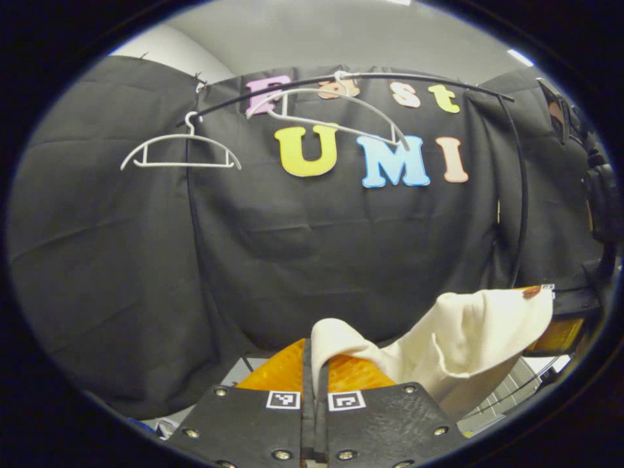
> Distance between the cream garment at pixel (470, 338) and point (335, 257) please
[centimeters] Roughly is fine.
74 centimeters or so.
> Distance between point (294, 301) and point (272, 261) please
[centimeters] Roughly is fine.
23 centimeters or so.
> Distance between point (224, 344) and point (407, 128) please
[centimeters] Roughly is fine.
162 centimeters or so.
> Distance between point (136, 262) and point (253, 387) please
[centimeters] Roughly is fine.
88 centimeters or so.
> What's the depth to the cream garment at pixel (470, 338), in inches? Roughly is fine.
Approximately 5 inches.
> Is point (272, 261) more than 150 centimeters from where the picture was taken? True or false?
false
